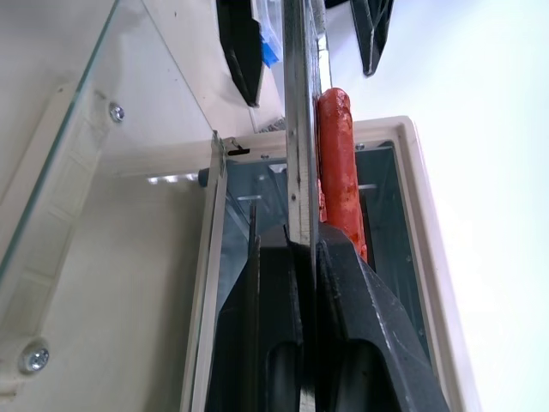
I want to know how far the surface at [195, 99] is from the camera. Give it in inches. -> The surface at [195, 99] sits about 14.4 in away.
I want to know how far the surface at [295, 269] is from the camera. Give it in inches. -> The surface at [295, 269] sits about 2.7 in away.
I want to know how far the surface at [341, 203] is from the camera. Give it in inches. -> The surface at [341, 203] sits about 4.4 in away.
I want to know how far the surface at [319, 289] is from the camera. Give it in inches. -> The surface at [319, 289] sits about 2.6 in away.
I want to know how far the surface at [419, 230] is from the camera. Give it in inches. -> The surface at [419, 230] sits about 9.3 in away.
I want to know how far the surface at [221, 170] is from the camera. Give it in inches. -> The surface at [221, 170] sits about 11.1 in away.
